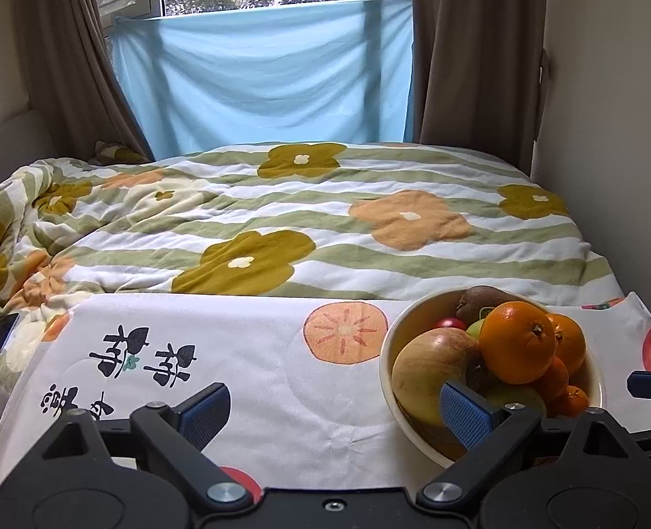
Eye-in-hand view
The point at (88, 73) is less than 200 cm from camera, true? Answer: Yes.
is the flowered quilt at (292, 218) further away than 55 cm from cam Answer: Yes.
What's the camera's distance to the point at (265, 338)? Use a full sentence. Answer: Looking through the camera, the point at (265, 338) is about 34.2 cm away.
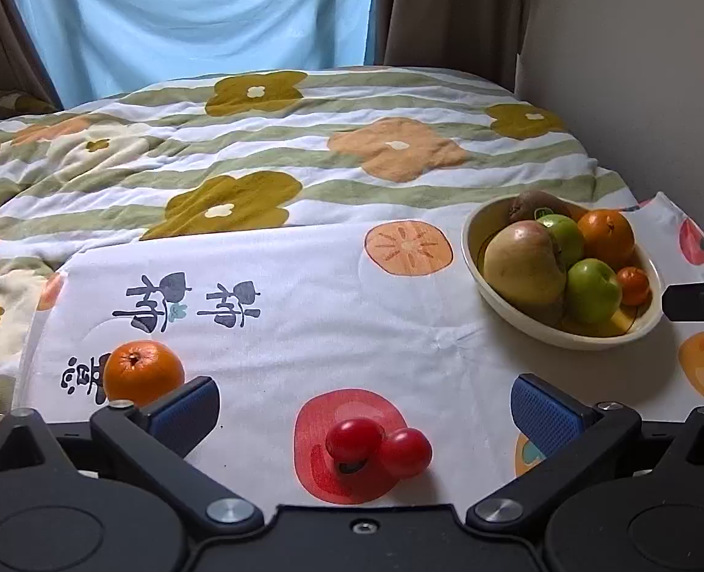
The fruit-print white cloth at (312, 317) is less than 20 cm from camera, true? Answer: No.
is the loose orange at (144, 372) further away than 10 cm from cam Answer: Yes.
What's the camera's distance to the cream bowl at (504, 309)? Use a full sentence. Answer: Looking through the camera, the cream bowl at (504, 309) is about 33.0 cm away.
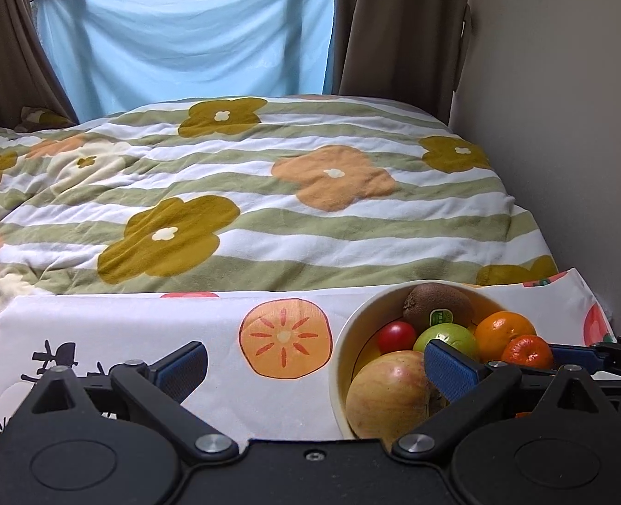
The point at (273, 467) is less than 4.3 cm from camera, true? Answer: No.
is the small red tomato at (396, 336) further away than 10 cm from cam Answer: Yes.
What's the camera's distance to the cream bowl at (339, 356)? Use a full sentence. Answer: Looking through the camera, the cream bowl at (339, 356) is about 24.9 cm away.
